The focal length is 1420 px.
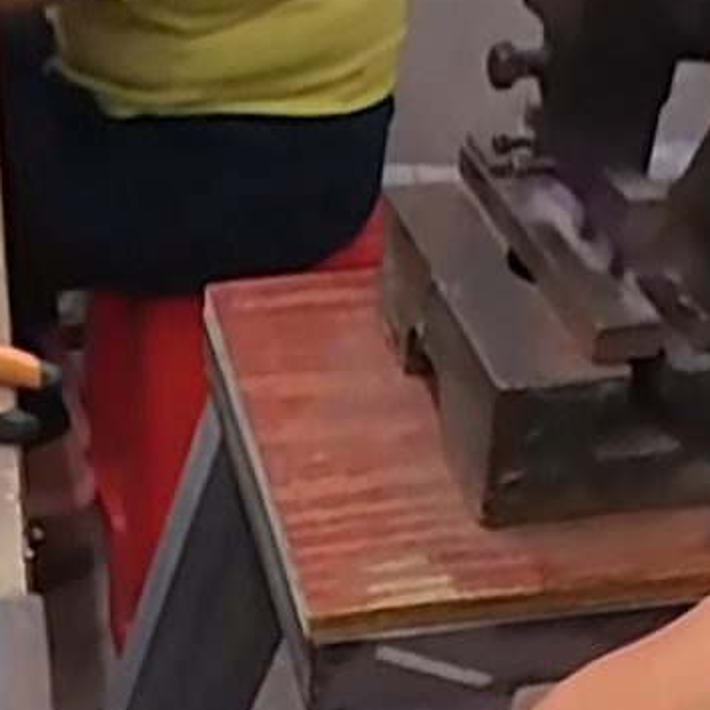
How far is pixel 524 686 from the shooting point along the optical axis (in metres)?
0.671

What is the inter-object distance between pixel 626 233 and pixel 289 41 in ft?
2.067

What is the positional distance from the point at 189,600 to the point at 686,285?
1.419 ft

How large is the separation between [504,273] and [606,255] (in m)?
0.053

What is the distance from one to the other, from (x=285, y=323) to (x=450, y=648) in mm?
249

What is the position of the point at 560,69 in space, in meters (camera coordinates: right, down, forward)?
(0.090, -0.125, 0.658)

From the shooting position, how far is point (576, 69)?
645 mm

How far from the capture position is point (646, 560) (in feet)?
2.166

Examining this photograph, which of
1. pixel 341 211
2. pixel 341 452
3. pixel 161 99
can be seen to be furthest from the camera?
pixel 341 211

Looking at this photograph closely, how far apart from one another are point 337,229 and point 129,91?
259 mm

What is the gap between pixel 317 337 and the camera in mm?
816

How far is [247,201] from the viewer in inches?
52.91

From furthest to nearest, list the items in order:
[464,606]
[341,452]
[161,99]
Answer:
[161,99] > [341,452] > [464,606]

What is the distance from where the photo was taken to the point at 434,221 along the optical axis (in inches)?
30.81

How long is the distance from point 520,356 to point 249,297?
24.5 cm

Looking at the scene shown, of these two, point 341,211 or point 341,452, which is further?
point 341,211

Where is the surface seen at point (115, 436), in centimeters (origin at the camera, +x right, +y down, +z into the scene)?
(-26.3, 8.9, 154.3)

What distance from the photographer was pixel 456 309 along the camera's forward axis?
694 millimetres

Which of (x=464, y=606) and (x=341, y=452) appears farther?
(x=341, y=452)

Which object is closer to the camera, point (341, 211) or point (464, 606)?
point (464, 606)

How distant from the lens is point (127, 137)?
1.259 meters

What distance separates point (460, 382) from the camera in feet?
2.231

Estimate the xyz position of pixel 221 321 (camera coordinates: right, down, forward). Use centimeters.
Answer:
(-7.8, -1.9, 83.4)
